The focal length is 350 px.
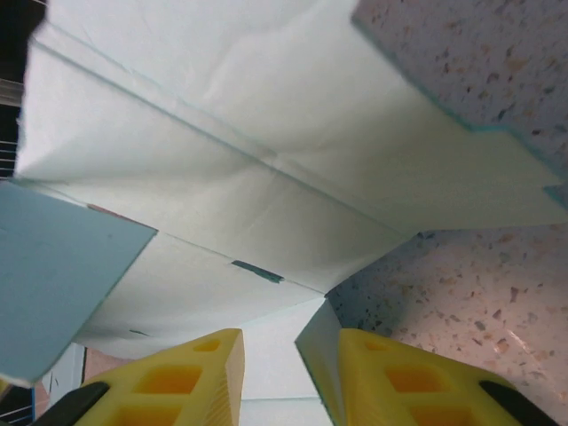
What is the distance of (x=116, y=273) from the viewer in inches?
2.73

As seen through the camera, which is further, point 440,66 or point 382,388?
point 440,66

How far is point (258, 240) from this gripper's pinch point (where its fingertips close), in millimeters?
32

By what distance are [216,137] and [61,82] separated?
3.0 centimetres

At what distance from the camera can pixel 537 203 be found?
0.10m

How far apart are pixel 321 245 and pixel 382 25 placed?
0.312 feet

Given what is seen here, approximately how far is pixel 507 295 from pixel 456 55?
0.08 metres

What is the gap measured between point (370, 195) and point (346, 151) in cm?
1.8

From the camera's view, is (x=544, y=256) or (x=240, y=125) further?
(x=544, y=256)

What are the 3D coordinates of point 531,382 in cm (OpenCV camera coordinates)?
(7.6, 5.1, 10.6)

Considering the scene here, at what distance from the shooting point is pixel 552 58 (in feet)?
0.33

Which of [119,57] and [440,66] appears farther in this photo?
[440,66]

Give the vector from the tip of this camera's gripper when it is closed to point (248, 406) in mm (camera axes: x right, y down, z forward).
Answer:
(-22, 69, 95)

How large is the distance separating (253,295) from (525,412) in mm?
104

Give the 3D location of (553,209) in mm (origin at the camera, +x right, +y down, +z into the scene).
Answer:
(79, -2, 101)

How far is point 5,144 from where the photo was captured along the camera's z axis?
2.320 ft

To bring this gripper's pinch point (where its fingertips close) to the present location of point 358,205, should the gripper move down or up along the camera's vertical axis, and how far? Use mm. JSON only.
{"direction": "up", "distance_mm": 38}

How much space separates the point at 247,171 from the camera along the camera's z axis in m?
0.09

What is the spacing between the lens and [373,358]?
0.235 feet

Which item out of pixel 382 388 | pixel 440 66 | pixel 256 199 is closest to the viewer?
pixel 382 388

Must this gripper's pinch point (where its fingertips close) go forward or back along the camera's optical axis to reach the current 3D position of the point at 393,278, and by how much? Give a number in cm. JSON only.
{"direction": "forward", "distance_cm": 4.5}

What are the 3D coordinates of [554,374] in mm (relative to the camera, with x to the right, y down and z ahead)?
(80, 47, 102)

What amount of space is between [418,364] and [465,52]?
0.10 meters

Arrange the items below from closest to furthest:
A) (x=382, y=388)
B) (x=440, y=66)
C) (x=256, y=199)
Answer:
1. (x=382, y=388)
2. (x=256, y=199)
3. (x=440, y=66)

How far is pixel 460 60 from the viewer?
0.12 meters

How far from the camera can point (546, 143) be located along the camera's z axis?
0.10 meters

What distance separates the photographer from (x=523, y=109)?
107 millimetres
